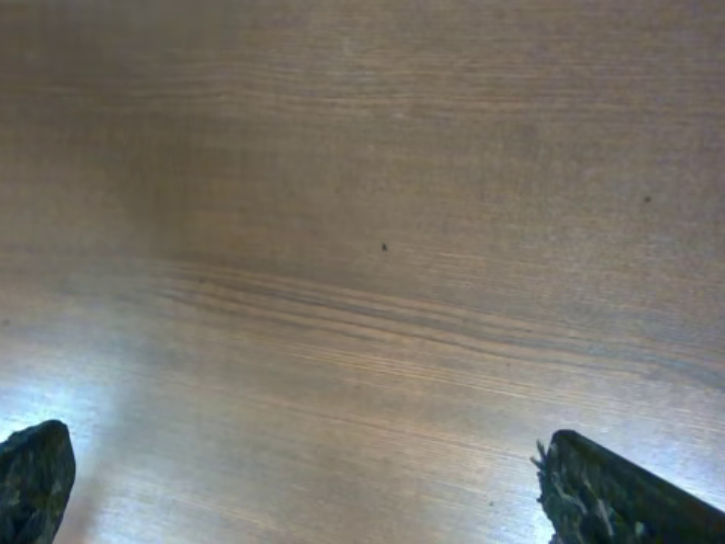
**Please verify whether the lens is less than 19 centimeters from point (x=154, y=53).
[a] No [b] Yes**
[a]

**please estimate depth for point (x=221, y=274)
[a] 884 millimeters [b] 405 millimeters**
[b]

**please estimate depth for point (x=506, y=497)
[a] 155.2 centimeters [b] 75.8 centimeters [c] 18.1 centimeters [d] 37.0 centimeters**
[d]

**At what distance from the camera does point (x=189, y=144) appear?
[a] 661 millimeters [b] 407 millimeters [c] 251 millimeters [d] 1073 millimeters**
[b]

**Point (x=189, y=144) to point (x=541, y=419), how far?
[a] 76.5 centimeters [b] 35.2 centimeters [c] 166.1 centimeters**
[b]

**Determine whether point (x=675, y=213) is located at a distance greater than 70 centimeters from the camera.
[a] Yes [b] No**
[b]

